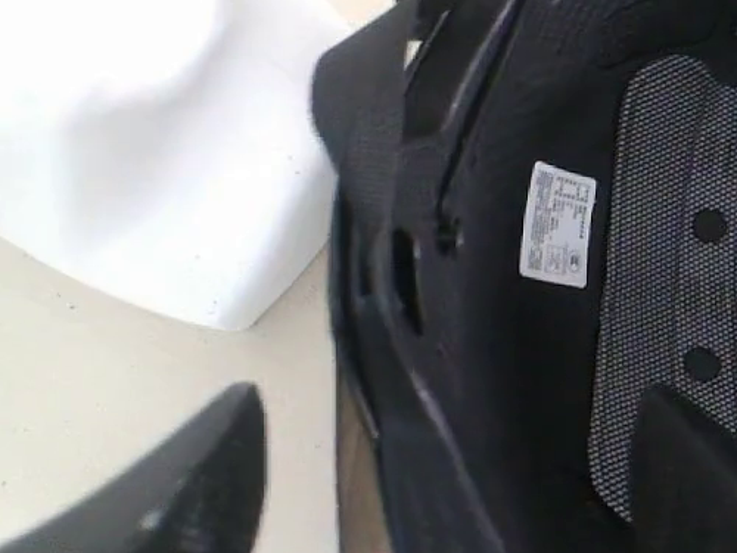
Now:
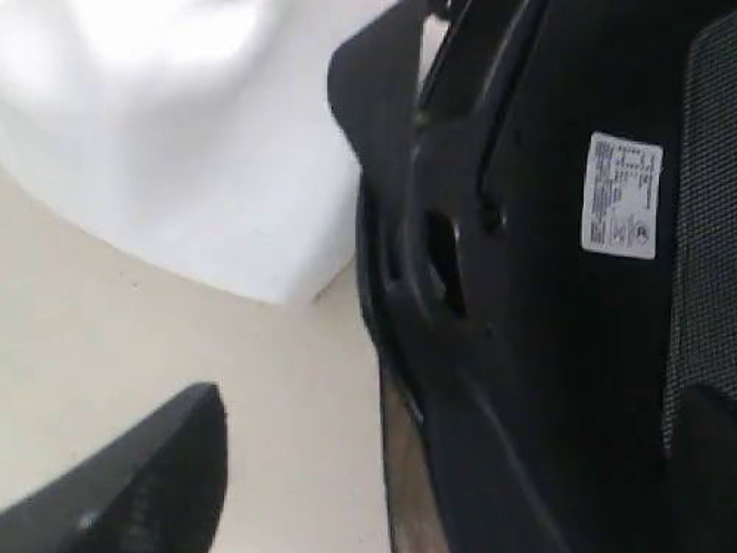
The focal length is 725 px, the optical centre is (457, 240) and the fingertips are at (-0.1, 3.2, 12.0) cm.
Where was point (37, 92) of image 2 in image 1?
out of view
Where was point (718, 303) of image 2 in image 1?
[641, 331]
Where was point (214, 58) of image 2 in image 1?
[160, 76]
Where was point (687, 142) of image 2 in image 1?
[619, 176]
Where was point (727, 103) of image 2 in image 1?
[657, 142]
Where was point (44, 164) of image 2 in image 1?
out of view
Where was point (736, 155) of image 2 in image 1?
[662, 192]
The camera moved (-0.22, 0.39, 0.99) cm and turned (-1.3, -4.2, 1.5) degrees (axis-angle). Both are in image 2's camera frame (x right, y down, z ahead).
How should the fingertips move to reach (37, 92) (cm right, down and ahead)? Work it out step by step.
Match in image 1: out of view, so can't triangulate
Estimated depth ≈ 22.4 cm
Right of the camera ≈ -12.8 cm
Down from the camera ≈ -4.5 cm
Offset = (right, down, depth) - fingertips = (-12.8, -4.5, 22.4) - (-0.1, 3.2, 12.0) = (-12.7, -7.7, 10.4) cm
Between the fingers? no
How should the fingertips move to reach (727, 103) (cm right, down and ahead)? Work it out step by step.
Match in image 1: (657, 142)
Lens distortion: small, but the point shifts too little to triangulate reliably
Estimated depth ≈ 24.4 cm
Right of the camera = (x - centre x) · depth / focal length = (727 - 457) · 24.4 / 725 = 9.1 cm
Down from the camera = (y - centre y) · depth / focal length = (103 - 240) · 24.4 / 725 = -4.6 cm
Offset = (right, down, depth) - fingertips = (9.1, -4.6, 24.4) - (-0.1, 3.2, 12.0) = (9.2, -7.8, 12.4) cm
Between the fingers? no
